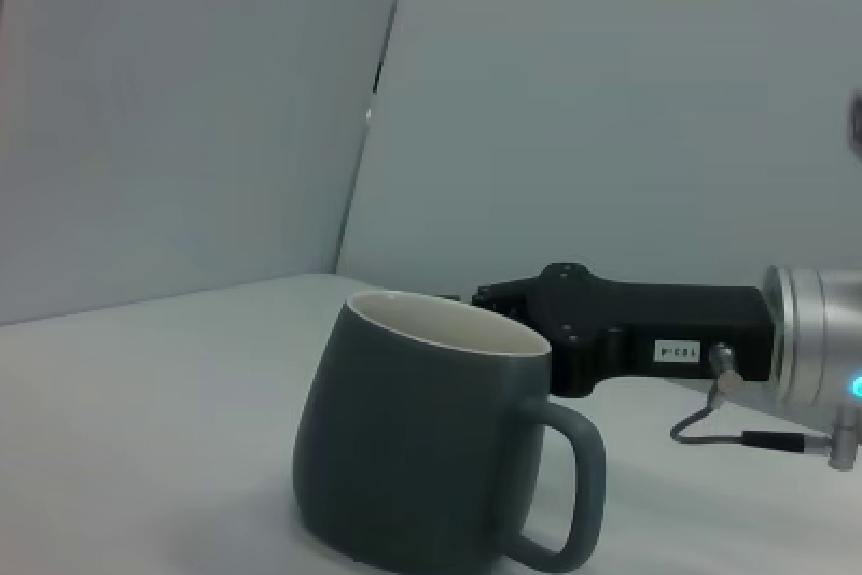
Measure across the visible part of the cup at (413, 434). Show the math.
True size ≈ 11.6 cm
Edges: (303, 412), (603, 472)
Apparent size = sqrt((603 - 303)^2 + (472 - 412)^2) = 306 px
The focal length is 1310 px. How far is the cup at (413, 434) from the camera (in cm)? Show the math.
Depth = focal length * true size / apparent size = 1310 * 11.6 / 306 = 49.7 cm
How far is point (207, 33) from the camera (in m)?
0.749
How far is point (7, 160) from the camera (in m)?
0.632
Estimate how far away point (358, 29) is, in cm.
90.7
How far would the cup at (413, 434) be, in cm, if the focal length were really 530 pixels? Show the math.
Depth = focal length * true size / apparent size = 530 * 11.6 / 306 = 20.1 cm
